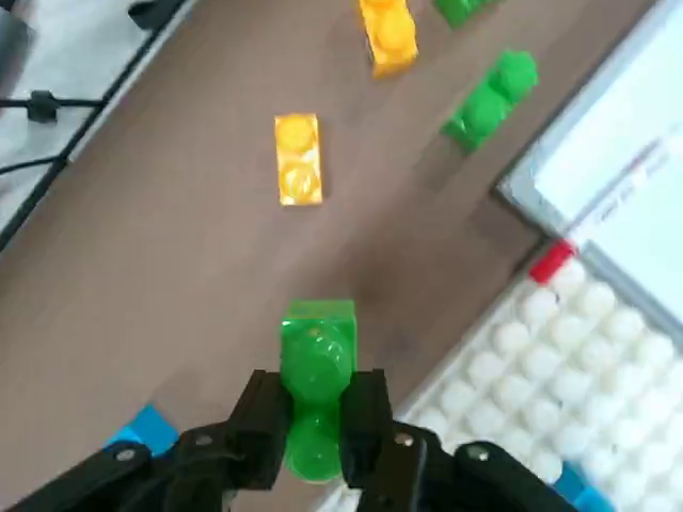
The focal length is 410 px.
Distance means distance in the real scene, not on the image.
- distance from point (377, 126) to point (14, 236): 31.8 centimeters
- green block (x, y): (317, 368)
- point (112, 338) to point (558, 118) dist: 40.3 centimeters
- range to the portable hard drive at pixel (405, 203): No portable hard drive visible
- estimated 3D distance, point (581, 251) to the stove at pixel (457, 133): No stove visible
